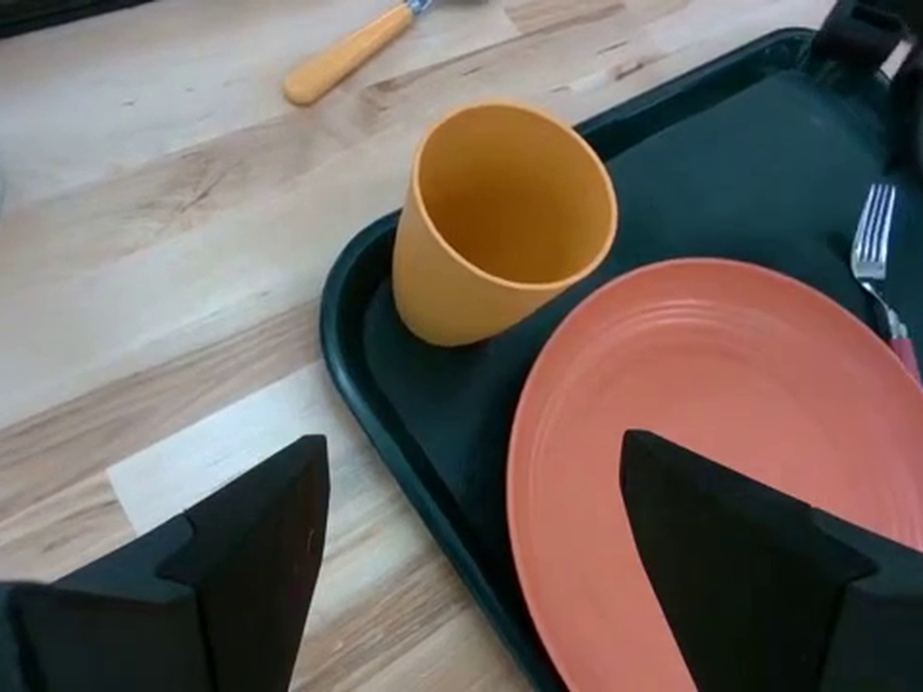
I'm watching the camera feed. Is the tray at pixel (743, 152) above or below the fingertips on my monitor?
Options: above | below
above
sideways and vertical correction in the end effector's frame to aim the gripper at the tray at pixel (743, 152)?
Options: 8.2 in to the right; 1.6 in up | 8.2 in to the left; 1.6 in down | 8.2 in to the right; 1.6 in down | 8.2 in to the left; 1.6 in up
8.2 in to the right; 1.6 in up
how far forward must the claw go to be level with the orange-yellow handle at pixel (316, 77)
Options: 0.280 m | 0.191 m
0.280 m
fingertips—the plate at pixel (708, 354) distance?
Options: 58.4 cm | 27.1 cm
27.1 cm
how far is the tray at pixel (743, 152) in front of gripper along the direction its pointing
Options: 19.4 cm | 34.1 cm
34.1 cm
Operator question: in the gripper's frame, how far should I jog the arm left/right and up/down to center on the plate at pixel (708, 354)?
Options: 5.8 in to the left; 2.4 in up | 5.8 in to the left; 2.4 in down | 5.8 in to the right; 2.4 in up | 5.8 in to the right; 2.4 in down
5.8 in to the right; 2.4 in down
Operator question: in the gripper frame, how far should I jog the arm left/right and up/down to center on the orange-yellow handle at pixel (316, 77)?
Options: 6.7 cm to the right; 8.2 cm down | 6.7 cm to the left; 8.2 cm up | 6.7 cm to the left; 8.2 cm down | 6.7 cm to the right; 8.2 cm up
6.7 cm to the left; 8.2 cm up
